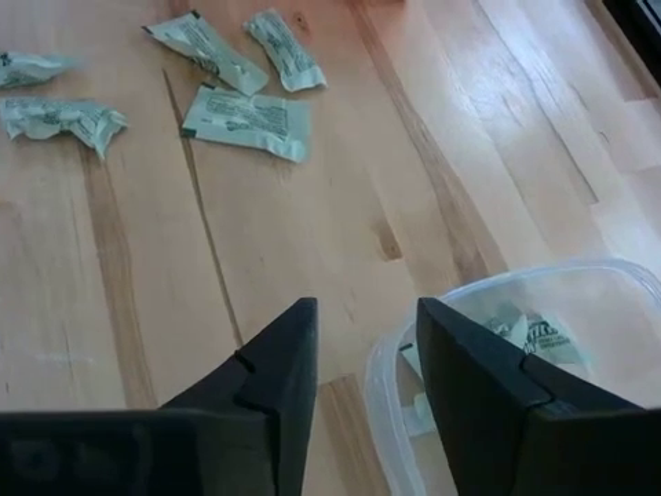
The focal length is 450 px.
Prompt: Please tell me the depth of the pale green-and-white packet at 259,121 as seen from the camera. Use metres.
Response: 0.220 m

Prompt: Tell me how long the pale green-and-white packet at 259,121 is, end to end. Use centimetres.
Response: 5.8 cm

